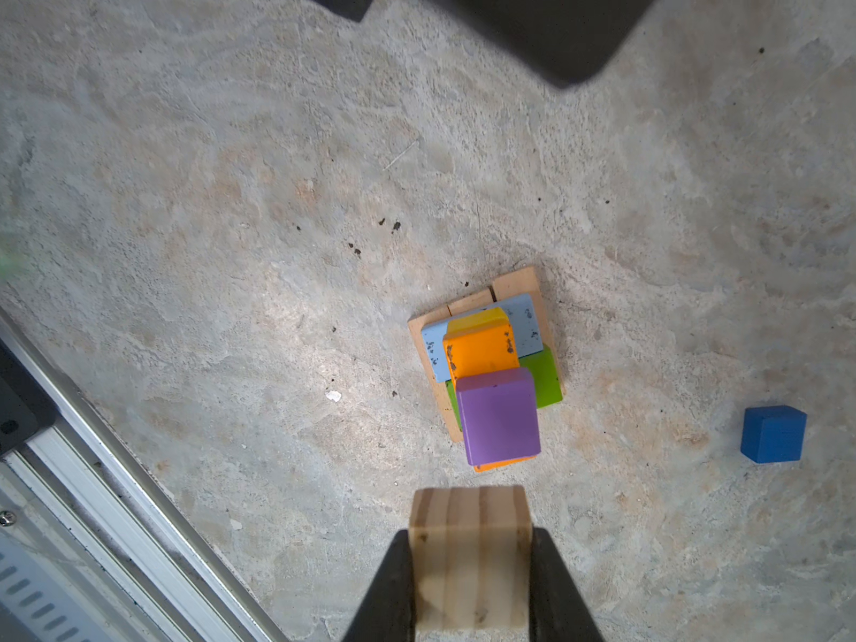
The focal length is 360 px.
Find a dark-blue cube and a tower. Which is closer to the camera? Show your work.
Dark-blue cube: at (774, 434), depth: about 22.6 cm
Tower: at (487, 356), depth: about 14.6 cm
Comparison: 14.6 < 22.6
Answer: tower
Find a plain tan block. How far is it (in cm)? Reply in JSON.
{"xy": [471, 560], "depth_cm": 8.5}
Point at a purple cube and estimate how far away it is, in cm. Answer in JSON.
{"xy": [497, 413], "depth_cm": 13.4}
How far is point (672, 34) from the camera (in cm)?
18.9
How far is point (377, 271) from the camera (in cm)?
20.9
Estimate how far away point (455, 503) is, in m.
0.09
